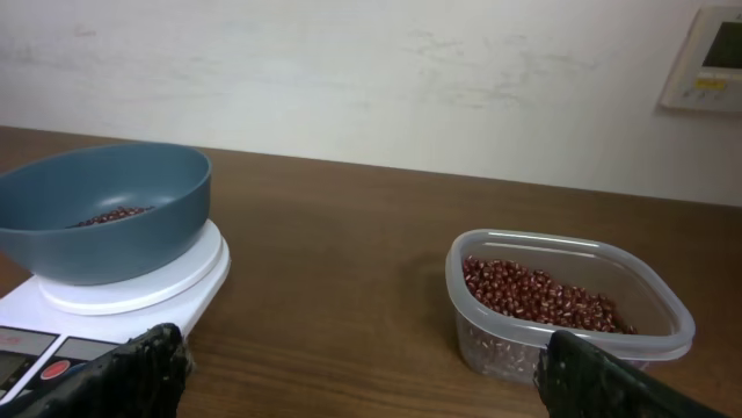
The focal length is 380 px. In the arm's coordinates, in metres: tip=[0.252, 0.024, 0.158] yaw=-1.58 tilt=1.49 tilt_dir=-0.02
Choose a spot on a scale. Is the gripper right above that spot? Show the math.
Scale: at (65, 323)
Going straight down, the gripper lands: below the picture
Offset right in the picture ≈ -0.218 m
Offset up in the picture ≈ 0.134 m
Picture right, in the arm's axes = (cos(yaw), sin(yaw)) = (cos(-1.58), sin(-1.58)) = (-0.009, -1.000)
Picture up, in the arm's axes = (-sin(yaw), cos(yaw)) = (1.000, -0.009)
Move = offset right * picture right + offset up * picture up = -0.218 * (-0.009, -1.000) + 0.134 * (1.000, -0.009) = (0.136, 0.217) m
Target = tip + move = (0.252, 0.024) + (0.136, 0.217) = (0.388, 0.241) m
Length of the move = sqrt(0.136^2 + 0.217^2) = 0.256 m
Lined up (within 0.02 m)? 0.256 >= 0.02, so no
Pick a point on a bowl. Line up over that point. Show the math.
Bowl: at (75, 185)
Going straight down, the gripper lands: below the picture
Offset right in the picture ≈ -0.277 m
Offset up in the picture ≈ 0.257 m
Picture right, in the arm's axes = (cos(yaw), sin(yaw)) = (cos(-1.58), sin(-1.58)) = (-0.009, -1.000)
Picture up, in the arm's axes = (-sin(yaw), cos(yaw)) = (1.000, -0.009)
Move = offset right * picture right + offset up * picture up = -0.277 * (-0.009, -1.000) + 0.257 * (1.000, -0.009) = (0.259, 0.275) m
Target = tip + move = (0.252, 0.024) + (0.259, 0.275) = (0.511, 0.299) m
Length of the move = sqrt(0.259^2 + 0.275^2) = 0.378 m
Already lined up (within 0.02 m)? 0.378 >= 0.02, so no
